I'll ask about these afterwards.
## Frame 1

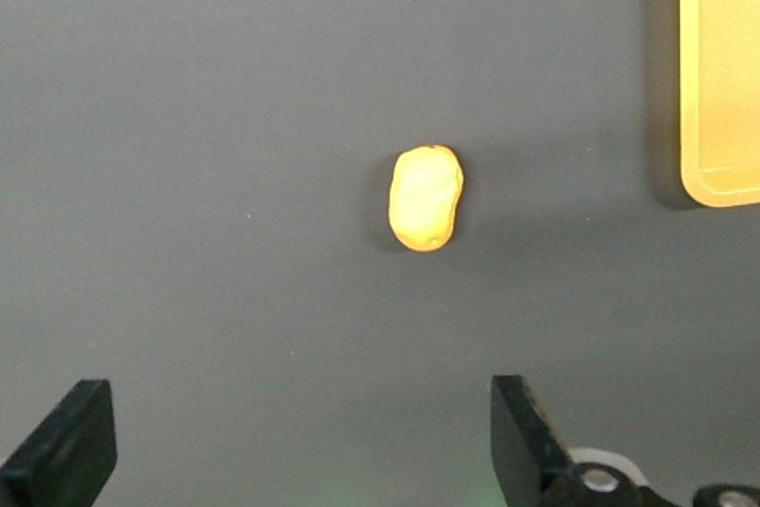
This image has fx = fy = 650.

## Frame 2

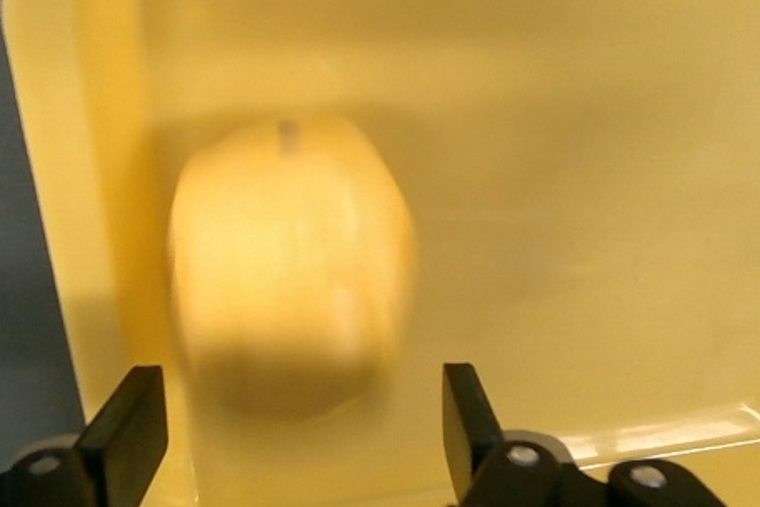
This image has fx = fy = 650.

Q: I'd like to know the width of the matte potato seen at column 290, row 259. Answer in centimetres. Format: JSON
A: {"estimate_cm": 6.1}
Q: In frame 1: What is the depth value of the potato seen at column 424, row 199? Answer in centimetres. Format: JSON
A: {"estimate_cm": 53.6}
